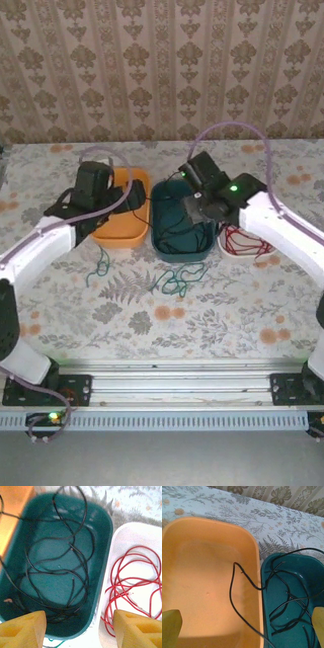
(1) Camera view: the teal bin at (x=105, y=530) left or right of the gripper? Answer in a sentence.
Solution: For alignment with the teal bin at (x=105, y=530), the direction of travel is right.
(2) Camera view: the white bin at (x=137, y=533) left or right of the gripper? Answer in a sentence.
Solution: For alignment with the white bin at (x=137, y=533), the direction of travel is right.
(3) Say the depth of the teal bin at (x=105, y=530). Answer in a sentence.
Solution: From the viewpoint of this photo, the teal bin at (x=105, y=530) is 25.6 centimetres away.
(4) How far should the fingers shift up or down, in the wrist frame, to be in line with the white bin at (x=137, y=533)? Answer in a sentence.
Solution: On the wrist cam picture, the white bin at (x=137, y=533) is away from where the fingers aim, vertically, by 2.0 centimetres up.
